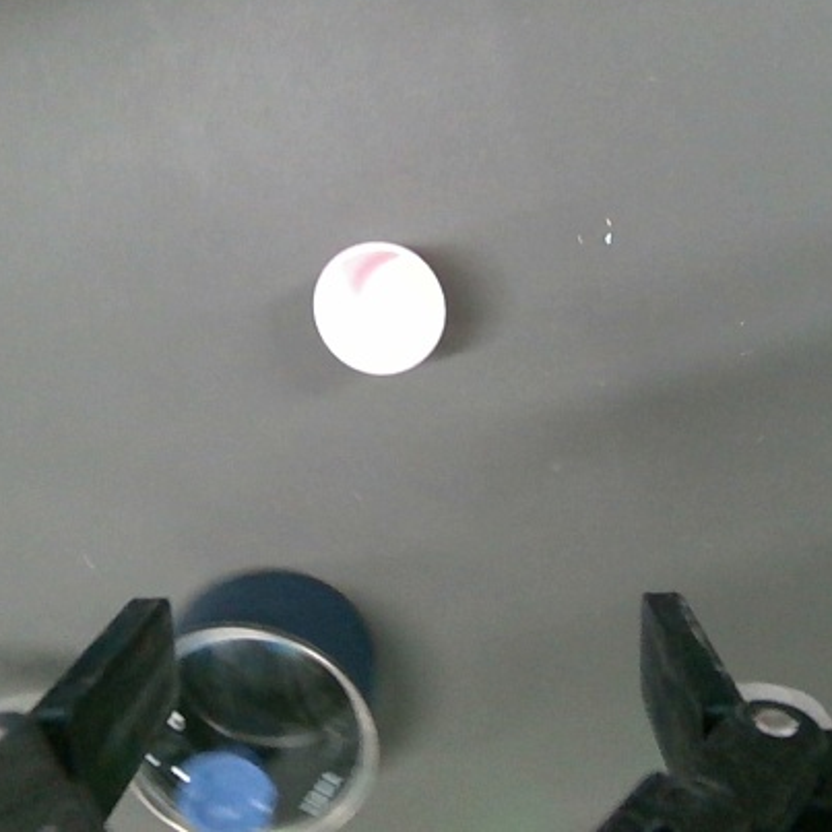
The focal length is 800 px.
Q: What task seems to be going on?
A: Possibly picking up or moving objects
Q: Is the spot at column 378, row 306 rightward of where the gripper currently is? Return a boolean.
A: False
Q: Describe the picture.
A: A black two-fingered gripper hovers over a plain gray surface holding a round white object and a dark blue round item, with a clear-topped, metal-rimmed round object containing something blue near the left finger.
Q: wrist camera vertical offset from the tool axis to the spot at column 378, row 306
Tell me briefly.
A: Roughly 5.7 cm up.
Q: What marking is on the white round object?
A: A pinkish patch near its edge
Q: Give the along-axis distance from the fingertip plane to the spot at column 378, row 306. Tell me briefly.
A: About 33.1 cm, forward only.
